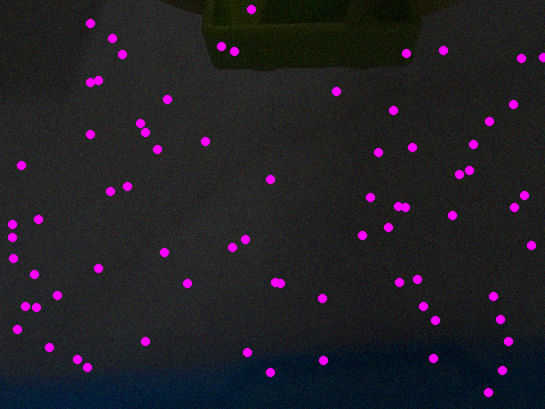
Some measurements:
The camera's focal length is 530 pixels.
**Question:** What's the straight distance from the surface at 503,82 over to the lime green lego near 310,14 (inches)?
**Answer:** ~5.5in

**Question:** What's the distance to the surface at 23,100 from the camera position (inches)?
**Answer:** Around 8.6in.

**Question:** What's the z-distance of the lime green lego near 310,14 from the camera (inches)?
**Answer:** It's roughly 3.1in from the lens.

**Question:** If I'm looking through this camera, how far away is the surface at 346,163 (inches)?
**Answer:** Around 7.8in.

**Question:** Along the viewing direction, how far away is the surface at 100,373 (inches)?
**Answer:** Close to 8.2in.

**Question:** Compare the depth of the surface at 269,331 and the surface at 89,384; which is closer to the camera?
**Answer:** The surface at 89,384 is the nearer one.

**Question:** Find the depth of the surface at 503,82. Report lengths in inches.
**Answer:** Its depth is about 7.5in.

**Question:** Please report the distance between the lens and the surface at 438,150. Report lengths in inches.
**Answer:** It's 7.6in away.

